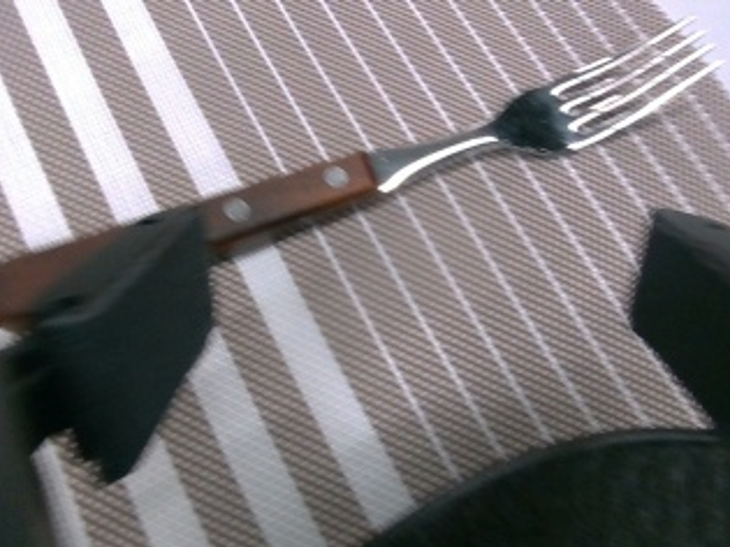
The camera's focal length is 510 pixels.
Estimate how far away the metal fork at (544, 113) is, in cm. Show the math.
Actual size ~ 2.1 cm
Opposite edges: (534, 88), (561, 150)
Size in the image = sqrt((561 - 534)**2 + (150 - 88)**2) = 68 px
Depth = focal length * actual size / size in the image = 510 * 2.1 / 68 = 15.8 cm
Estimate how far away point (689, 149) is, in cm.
15.8
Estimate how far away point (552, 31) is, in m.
0.165
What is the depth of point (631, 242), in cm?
14.6
